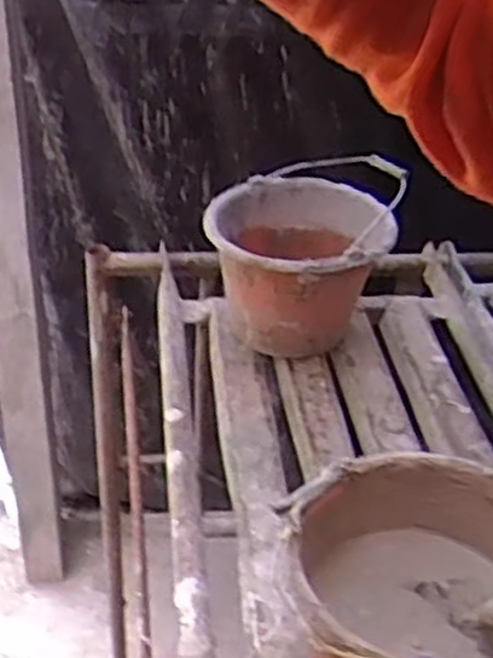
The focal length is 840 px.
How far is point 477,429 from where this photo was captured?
1210 millimetres

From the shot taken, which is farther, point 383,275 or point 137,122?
point 137,122

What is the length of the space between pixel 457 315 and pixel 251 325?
15.78 inches

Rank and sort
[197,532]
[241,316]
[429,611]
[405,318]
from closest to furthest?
[429,611] → [197,532] → [241,316] → [405,318]

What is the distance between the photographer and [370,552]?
87.1cm

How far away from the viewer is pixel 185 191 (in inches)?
107.70

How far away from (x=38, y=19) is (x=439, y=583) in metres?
2.161

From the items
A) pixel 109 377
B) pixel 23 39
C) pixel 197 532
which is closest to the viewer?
pixel 197 532

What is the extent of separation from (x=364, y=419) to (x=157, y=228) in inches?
68.64

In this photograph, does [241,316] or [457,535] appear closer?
[457,535]

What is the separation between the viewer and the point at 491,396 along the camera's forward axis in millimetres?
1292

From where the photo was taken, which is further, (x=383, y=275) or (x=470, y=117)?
(x=383, y=275)

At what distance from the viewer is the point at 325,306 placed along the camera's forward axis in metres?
1.281

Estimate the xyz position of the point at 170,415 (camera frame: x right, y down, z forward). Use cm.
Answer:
(-10.7, 12.3, 118.0)

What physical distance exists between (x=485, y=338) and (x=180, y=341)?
499 mm

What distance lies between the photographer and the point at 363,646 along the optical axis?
2.207 ft

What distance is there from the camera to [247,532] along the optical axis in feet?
3.355

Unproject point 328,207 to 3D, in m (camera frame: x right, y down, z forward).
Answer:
(0.127, -0.189, 1.386)

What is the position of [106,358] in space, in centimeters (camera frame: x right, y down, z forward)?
(-28.2, 6.1, 168.1)

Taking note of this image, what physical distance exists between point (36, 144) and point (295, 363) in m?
1.656

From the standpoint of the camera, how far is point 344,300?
129.6 cm

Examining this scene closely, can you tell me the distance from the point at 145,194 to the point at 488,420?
1.690 metres

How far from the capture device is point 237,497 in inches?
41.85
